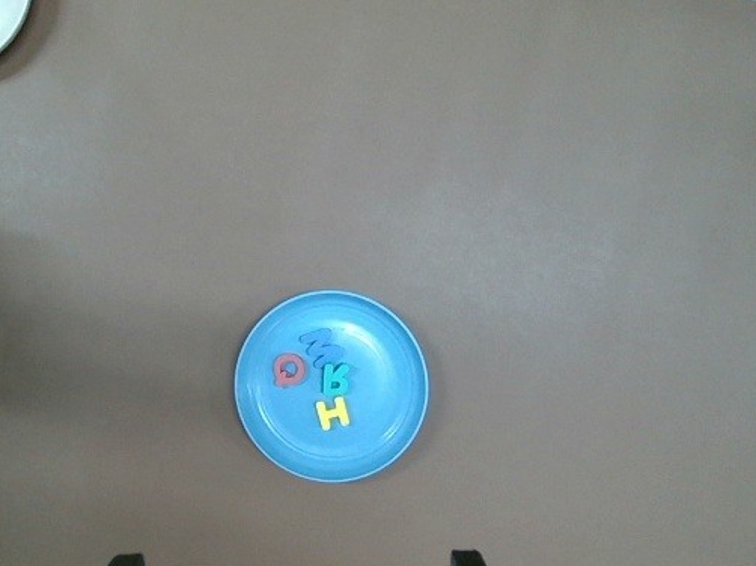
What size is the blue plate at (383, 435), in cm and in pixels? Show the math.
Actual span ≈ 19.9 cm
Opposite edges: (234, 386), (428, 386)
Span in the image = 428 - 234 = 194 px
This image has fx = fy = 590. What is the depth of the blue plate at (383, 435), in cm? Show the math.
Depth = focal length * actual span / span in the image = 590 * 19.9 / 194 = 60.5 cm
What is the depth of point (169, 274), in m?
0.617
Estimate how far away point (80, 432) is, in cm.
64.1
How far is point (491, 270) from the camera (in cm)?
59.3
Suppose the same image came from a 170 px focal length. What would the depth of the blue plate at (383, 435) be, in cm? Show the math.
Depth = focal length * actual span / span in the image = 170 * 19.9 / 194 = 17.4 cm
